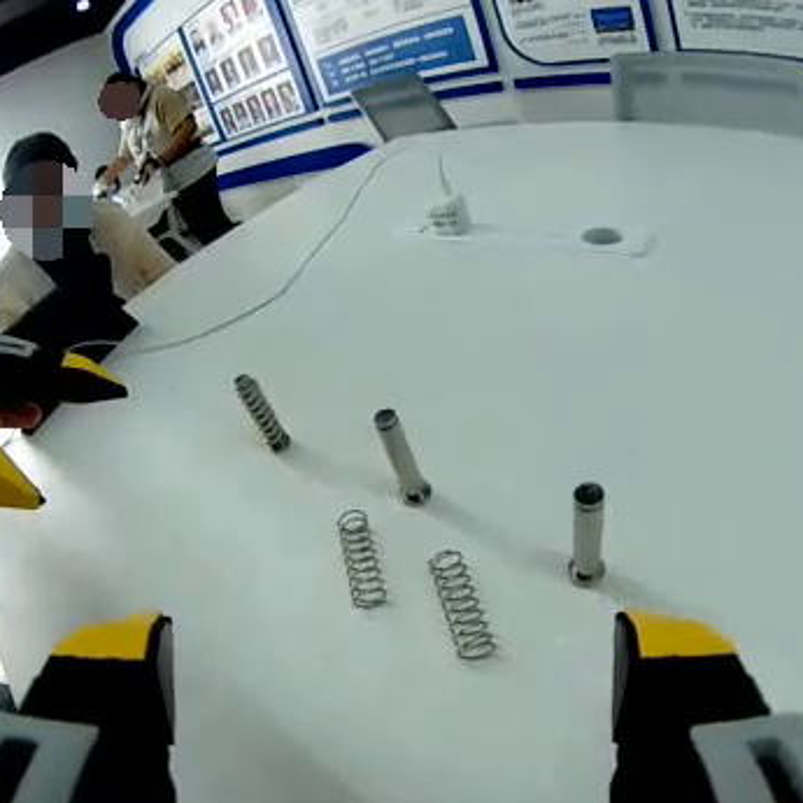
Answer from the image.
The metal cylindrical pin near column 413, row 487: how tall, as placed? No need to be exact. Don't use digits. Six centimetres.
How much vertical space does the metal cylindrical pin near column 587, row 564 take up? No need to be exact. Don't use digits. Six centimetres.
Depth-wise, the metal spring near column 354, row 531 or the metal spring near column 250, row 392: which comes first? The metal spring near column 354, row 531.
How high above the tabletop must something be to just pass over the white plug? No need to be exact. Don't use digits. Four centimetres.
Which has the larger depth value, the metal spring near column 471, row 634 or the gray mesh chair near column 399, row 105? The gray mesh chair.
